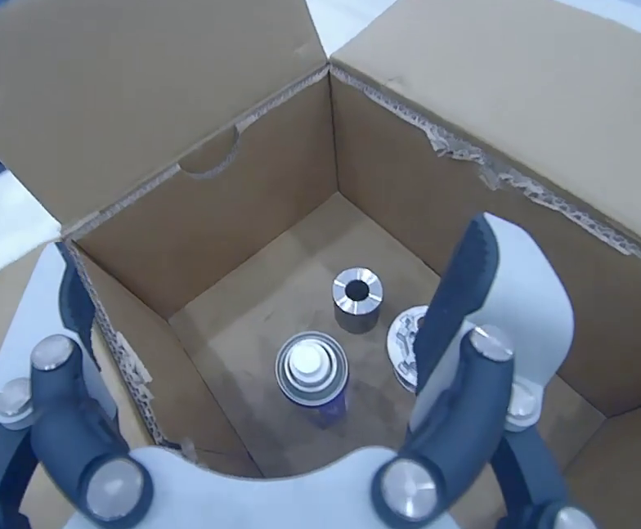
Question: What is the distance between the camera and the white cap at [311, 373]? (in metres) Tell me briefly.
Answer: Depth: 0.23 m.

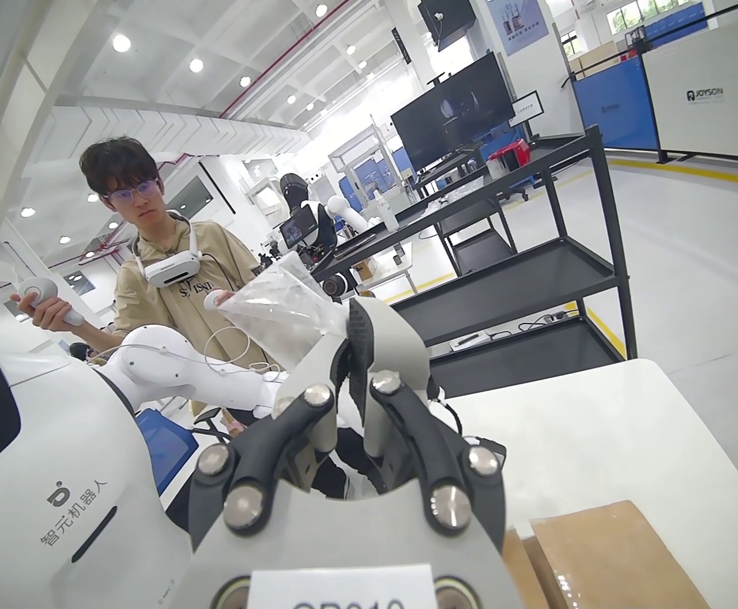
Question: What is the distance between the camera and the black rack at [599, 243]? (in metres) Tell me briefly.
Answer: Depth: 1.78 m.

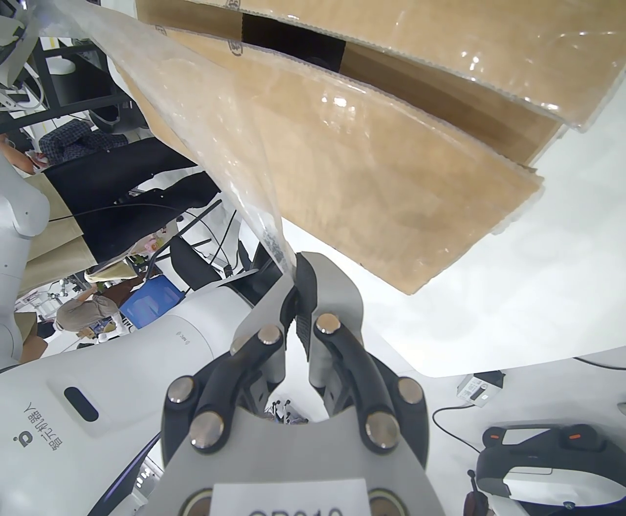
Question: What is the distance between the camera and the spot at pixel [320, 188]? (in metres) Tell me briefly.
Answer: Depth: 0.16 m.

